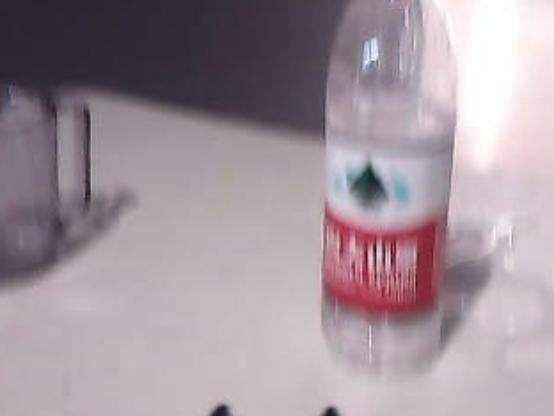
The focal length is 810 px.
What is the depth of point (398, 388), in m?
0.403
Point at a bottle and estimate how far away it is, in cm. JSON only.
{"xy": [391, 73], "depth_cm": 36.2}
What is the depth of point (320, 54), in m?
2.290
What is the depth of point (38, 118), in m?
0.486
